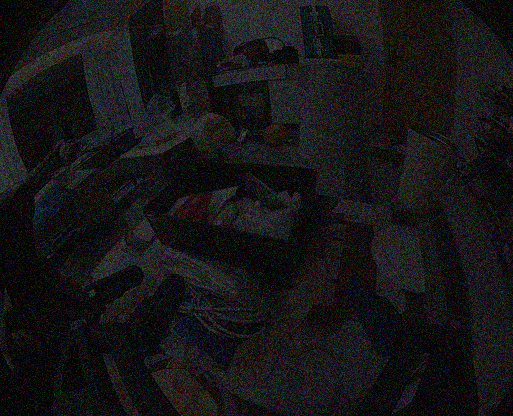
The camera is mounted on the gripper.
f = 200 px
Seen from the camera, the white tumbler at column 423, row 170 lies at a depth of 19.9 cm.
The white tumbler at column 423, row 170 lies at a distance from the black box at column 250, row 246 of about 24.8 cm.
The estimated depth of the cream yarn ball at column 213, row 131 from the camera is 48.8 cm.
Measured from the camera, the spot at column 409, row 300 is 15.7 cm away.
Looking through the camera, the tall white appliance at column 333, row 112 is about 31.3 cm away.
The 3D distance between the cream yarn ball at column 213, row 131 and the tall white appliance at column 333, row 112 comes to 32.4 cm.
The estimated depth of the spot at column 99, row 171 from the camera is 123.9 cm.
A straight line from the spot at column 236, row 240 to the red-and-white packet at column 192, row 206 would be 7.8 cm long.
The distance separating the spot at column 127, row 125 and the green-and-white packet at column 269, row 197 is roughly 211.5 cm.
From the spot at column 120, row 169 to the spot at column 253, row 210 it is 191.1 cm.
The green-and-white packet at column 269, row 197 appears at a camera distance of 21.0 cm.
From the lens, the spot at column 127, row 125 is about 145.7 cm away.
